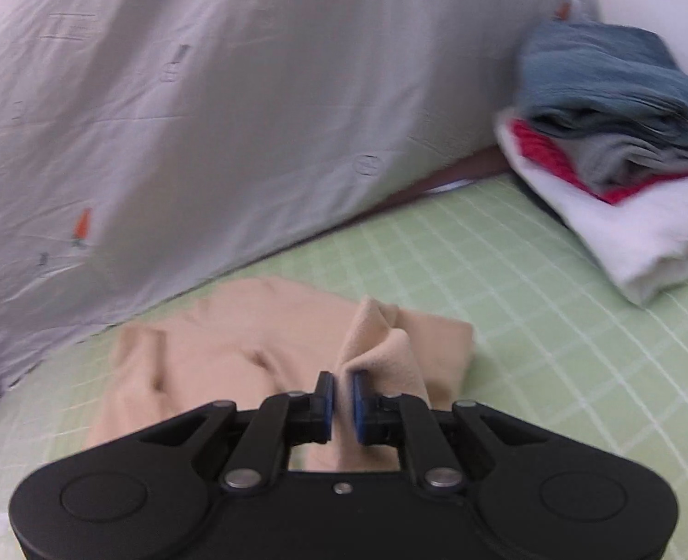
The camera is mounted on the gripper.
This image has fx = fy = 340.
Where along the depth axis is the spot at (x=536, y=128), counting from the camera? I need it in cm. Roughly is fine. 27cm
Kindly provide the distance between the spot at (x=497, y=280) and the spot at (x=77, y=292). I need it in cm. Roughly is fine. 64cm
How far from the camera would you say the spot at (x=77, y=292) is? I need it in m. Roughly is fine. 0.47m
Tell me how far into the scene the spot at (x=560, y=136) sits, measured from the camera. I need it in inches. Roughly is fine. 10in
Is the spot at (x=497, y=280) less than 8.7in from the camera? no
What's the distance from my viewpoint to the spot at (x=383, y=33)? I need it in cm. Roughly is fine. 35cm
